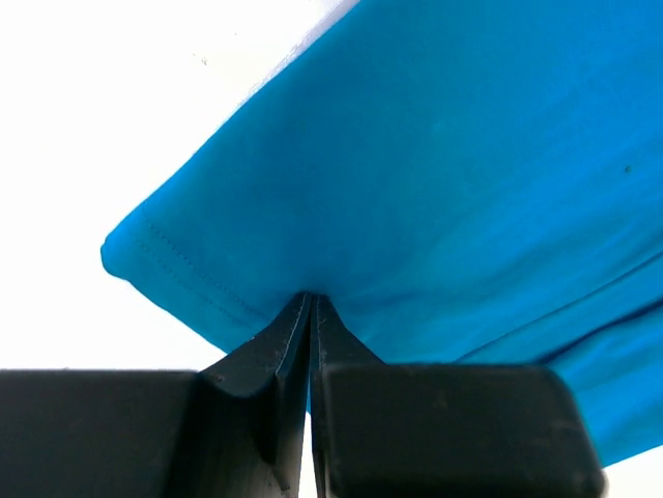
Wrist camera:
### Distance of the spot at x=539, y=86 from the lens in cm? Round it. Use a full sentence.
Seen from the camera, the spot at x=539, y=86 lies at a depth of 12 cm.

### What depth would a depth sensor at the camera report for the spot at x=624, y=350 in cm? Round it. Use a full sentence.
The picture puts the spot at x=624, y=350 at a depth of 17 cm.

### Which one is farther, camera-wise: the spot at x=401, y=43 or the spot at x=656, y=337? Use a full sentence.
In this photo, of the spot at x=401, y=43 and the spot at x=656, y=337, the more distant one is the spot at x=656, y=337.

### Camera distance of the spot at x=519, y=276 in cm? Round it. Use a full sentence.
Judging by eye, the spot at x=519, y=276 is 15 cm from the camera.

